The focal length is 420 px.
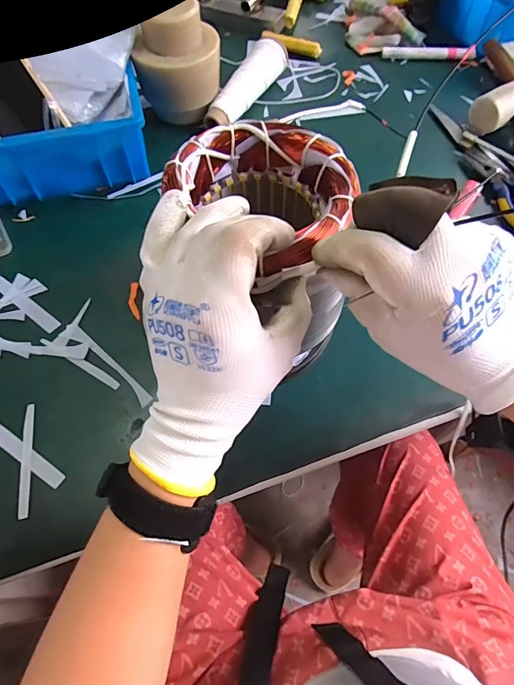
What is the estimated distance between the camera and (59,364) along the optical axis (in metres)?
0.41

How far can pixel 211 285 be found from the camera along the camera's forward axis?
0.672 ft

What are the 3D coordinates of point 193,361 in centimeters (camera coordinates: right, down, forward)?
(-3.3, 1.0, 21.8)

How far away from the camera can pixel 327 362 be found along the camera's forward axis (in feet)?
1.32

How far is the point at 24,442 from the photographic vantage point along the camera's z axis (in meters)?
0.37

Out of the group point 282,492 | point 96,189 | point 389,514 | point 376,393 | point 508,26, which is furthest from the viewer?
point 282,492

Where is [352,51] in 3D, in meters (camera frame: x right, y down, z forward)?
(0.153, -0.466, 0.674)

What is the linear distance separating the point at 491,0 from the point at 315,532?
110.2 cm

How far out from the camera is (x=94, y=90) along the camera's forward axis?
49.4 cm

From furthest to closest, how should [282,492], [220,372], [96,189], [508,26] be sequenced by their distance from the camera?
[282,492], [508,26], [96,189], [220,372]

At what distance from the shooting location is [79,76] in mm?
491

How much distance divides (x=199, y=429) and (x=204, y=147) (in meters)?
0.20

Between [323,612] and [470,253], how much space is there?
447 mm

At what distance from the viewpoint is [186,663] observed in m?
0.46

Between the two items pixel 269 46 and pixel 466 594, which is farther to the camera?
pixel 269 46

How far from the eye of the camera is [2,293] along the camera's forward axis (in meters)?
0.45

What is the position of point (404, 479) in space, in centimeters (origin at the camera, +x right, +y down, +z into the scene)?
(21.0, 19.5, 60.0)

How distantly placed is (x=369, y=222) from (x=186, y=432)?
5.73 inches

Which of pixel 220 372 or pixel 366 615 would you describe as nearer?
pixel 220 372

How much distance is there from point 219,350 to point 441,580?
1.513 ft

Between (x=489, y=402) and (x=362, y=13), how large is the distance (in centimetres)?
76.0

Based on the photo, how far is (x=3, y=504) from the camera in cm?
34.4
